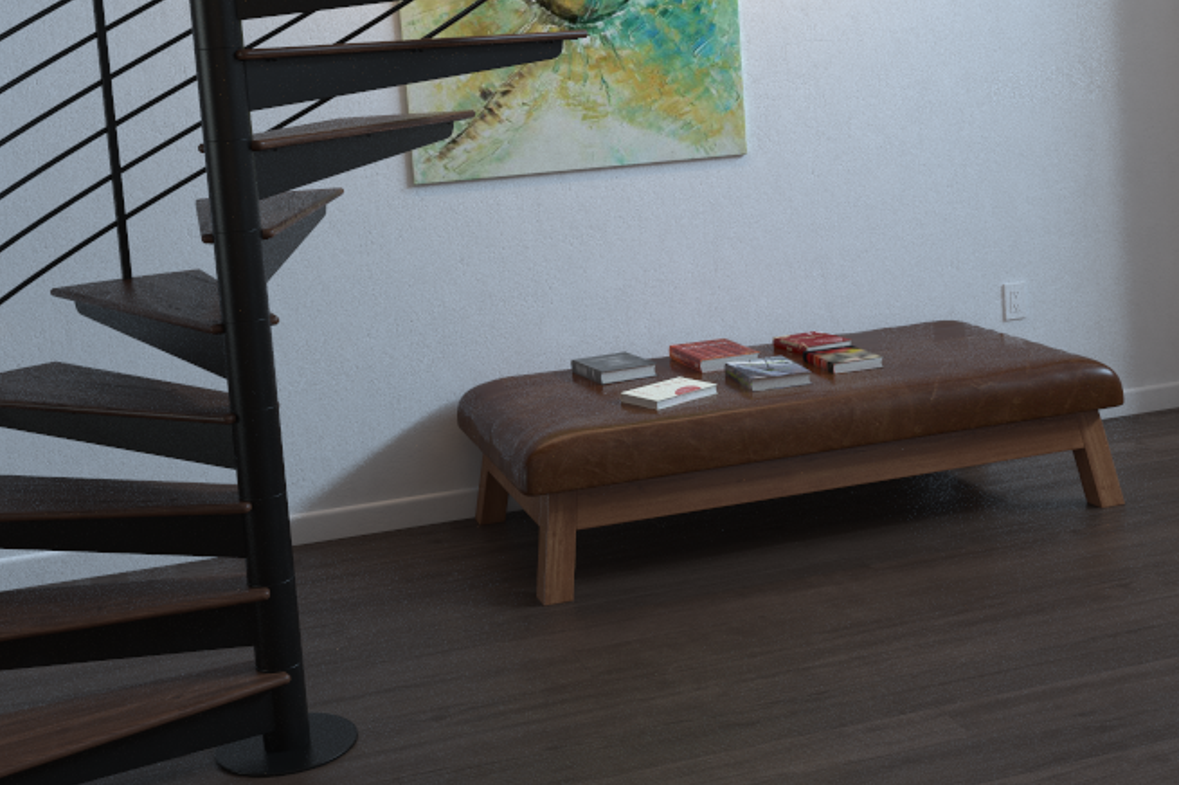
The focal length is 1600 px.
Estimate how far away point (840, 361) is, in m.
4.751
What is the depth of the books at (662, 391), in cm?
449.2
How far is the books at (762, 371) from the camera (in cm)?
463.3
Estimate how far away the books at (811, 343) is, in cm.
504.2
